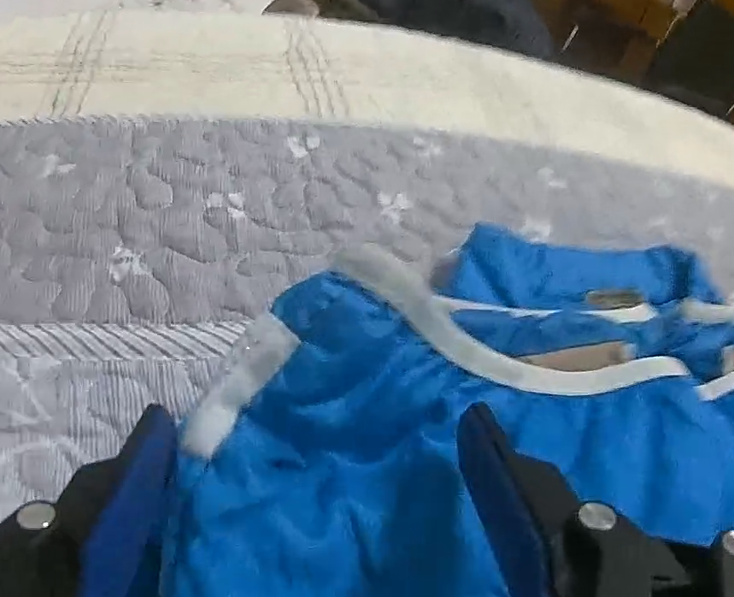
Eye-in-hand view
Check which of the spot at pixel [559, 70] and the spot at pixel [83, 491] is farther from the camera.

spot at pixel [559, 70]

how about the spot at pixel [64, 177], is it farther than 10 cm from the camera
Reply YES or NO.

YES

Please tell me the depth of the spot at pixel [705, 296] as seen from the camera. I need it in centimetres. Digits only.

26.1

